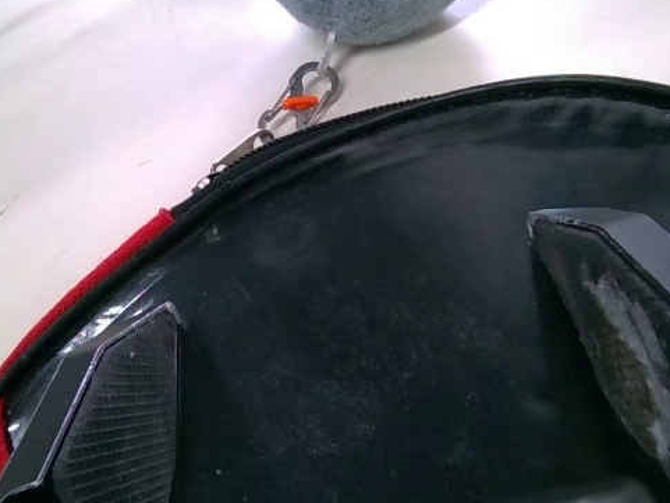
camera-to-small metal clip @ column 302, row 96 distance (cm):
15
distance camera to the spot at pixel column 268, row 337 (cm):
10
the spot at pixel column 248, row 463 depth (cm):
9
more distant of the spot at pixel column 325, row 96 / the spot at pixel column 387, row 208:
spot at pixel column 325, row 96
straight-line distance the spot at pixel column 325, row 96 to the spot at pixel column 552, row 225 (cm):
8
